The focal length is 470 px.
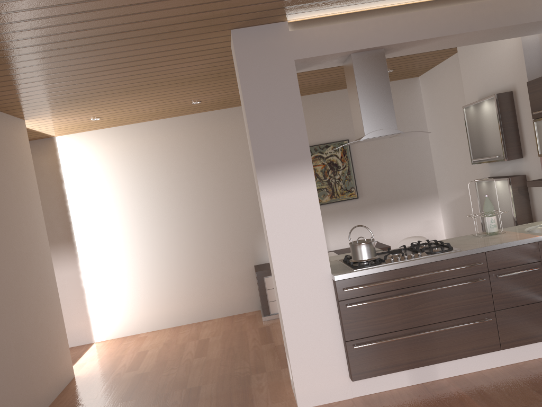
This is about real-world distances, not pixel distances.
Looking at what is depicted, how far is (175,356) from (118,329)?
152cm

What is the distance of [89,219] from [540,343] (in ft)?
16.8

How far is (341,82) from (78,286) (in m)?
4.24

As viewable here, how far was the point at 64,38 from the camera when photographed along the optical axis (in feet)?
9.43

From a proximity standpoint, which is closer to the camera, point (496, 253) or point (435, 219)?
point (496, 253)

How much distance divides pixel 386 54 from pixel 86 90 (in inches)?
100

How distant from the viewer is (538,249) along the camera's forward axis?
3.36 m

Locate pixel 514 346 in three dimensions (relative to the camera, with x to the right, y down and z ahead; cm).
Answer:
(175, 102, 336)

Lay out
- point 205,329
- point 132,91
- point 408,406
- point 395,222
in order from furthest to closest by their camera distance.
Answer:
point 395,222, point 205,329, point 132,91, point 408,406

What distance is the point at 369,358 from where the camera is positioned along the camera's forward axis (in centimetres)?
328

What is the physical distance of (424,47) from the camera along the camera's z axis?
3584mm

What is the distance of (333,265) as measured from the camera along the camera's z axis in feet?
12.0

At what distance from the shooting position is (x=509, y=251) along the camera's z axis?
3.34m

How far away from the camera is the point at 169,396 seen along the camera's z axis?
3.96 metres

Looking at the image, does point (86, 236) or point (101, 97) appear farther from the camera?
point (86, 236)

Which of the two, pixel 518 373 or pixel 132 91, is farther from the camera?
pixel 132 91

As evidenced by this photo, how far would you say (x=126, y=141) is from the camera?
239 inches

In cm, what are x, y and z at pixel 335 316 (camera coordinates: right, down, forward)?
(46, 80, 333)

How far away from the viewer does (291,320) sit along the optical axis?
10.9ft

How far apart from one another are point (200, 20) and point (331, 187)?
12.0 ft

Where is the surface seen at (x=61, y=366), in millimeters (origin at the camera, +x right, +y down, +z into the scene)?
(-2064, 1605, 4629)

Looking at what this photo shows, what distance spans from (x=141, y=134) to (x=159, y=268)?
1.76 metres

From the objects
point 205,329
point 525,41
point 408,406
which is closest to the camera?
point 408,406
